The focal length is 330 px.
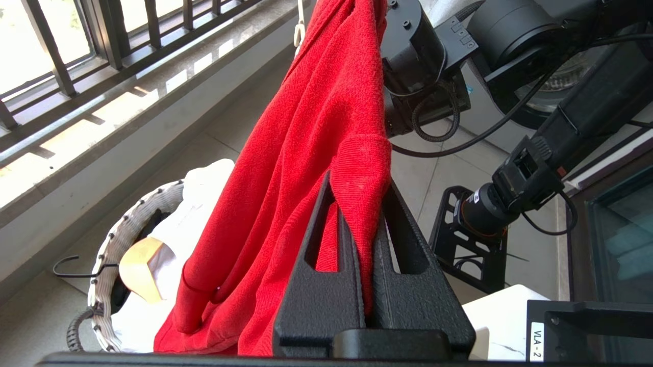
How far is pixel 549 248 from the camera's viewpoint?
4.766 feet

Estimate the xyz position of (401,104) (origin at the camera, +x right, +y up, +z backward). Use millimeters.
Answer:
(72, 80, -313)

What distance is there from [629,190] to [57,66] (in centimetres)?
199.0

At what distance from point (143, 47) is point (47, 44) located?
287 mm

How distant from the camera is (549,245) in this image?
1.47 meters

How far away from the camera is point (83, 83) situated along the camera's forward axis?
0.76 m

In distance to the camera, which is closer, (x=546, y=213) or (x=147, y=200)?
(x=147, y=200)

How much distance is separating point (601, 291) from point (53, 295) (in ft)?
5.80

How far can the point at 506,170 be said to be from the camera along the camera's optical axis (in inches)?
22.26

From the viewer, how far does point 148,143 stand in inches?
37.37

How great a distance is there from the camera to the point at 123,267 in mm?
570

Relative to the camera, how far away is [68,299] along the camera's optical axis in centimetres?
80.9

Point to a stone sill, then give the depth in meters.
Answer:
(117, 107), 0.816 meters

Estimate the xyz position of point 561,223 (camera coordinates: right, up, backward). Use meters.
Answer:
(1.115, -0.161, -1.548)

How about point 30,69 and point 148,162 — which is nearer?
point 30,69

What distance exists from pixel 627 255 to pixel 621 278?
0.384 ft

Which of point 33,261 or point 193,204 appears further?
point 33,261

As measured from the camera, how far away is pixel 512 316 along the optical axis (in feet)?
1.09
